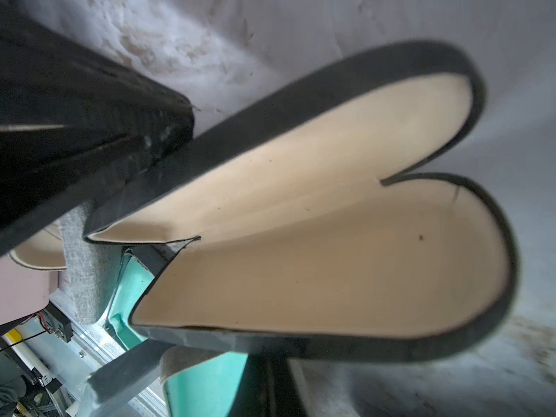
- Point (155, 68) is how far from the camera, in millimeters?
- 117 millimeters
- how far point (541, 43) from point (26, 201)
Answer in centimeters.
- 14 centimeters
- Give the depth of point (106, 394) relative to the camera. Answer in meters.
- 0.12 meters
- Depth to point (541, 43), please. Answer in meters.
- 0.07 meters
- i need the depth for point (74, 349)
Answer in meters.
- 0.41 meters
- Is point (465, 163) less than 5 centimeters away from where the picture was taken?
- No
